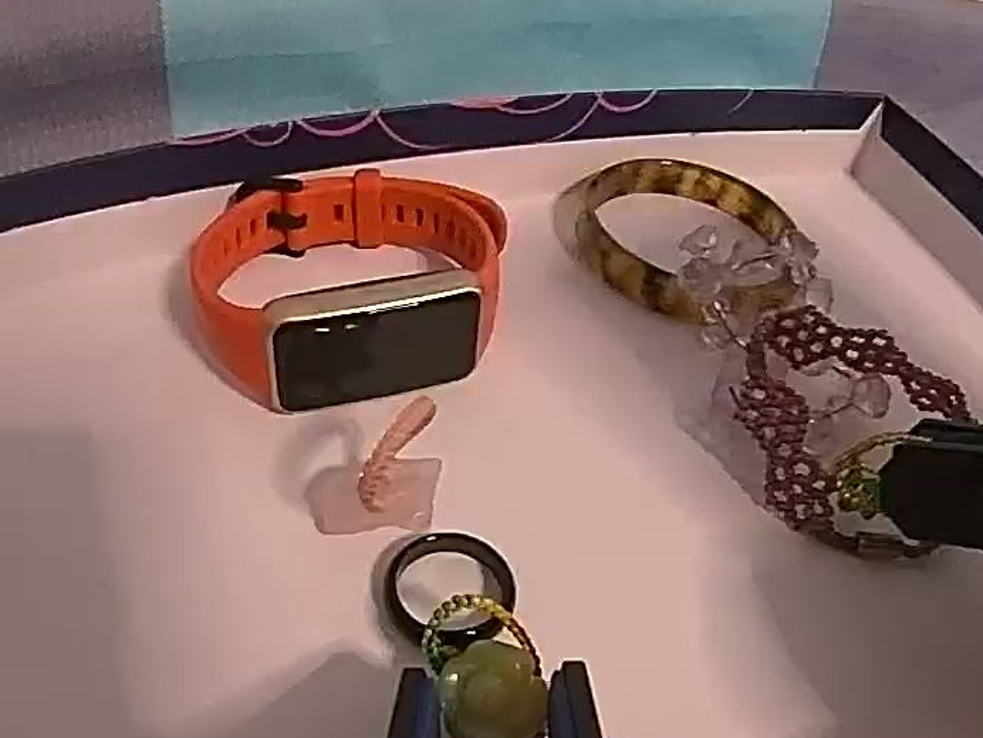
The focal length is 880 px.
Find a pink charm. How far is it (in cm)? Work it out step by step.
Pixel: (379, 494)
Endpoints: (330, 468), (440, 463)
Size in pixels = sqrt((440 - 330)**2 + (468 - 463)**2) = 110 px
True size ~ 2.1 cm
Depth = focal length * true size / size in pixels = 880 * 2.1 / 110 = 16.8 cm
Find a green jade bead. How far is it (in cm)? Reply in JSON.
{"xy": [490, 686], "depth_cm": 12.5}
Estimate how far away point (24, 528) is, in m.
0.146
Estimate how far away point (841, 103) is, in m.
0.241
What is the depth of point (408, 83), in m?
0.268
